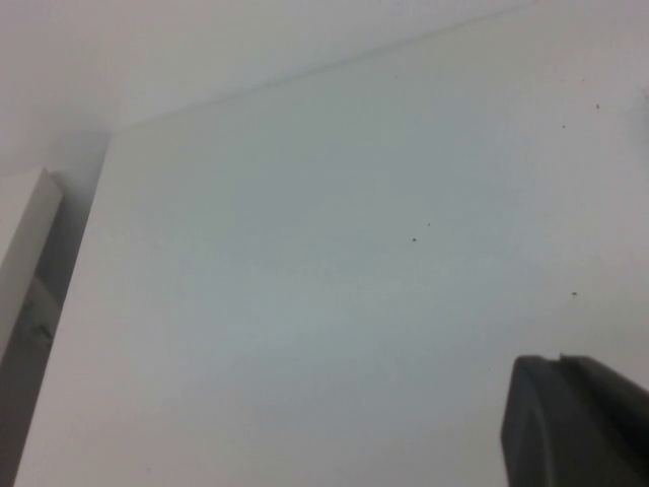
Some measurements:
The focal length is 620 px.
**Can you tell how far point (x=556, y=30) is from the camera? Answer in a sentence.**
Measured from the camera, point (x=556, y=30) is 529 millimeters away.

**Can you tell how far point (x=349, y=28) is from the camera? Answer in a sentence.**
Measured from the camera, point (x=349, y=28) is 590 millimeters away.

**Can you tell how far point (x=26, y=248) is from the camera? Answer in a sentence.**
Measured from the camera, point (x=26, y=248) is 580 millimeters away.

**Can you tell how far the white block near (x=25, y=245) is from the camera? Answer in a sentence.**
Measured from the camera, the white block near (x=25, y=245) is 579 millimeters away.

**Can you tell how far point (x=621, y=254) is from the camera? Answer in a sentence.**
Measured from the camera, point (x=621, y=254) is 331 millimeters away.

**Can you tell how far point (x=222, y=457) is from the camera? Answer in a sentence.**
Measured from the camera, point (x=222, y=457) is 316 millimeters away.

